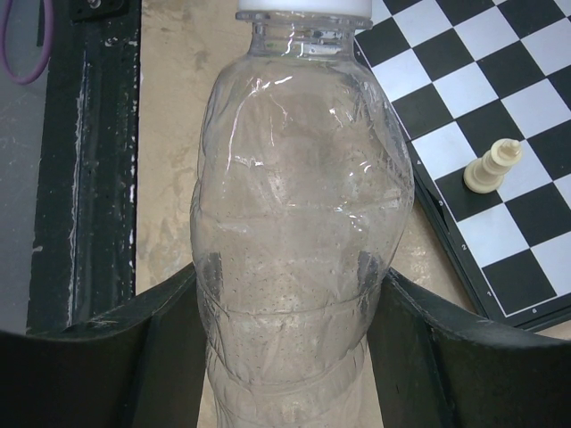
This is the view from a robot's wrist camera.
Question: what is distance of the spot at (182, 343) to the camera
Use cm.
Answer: 9.9 centimeters.

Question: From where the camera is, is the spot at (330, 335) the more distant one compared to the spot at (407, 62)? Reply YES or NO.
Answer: NO.

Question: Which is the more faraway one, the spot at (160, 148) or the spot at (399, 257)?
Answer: The spot at (160, 148).

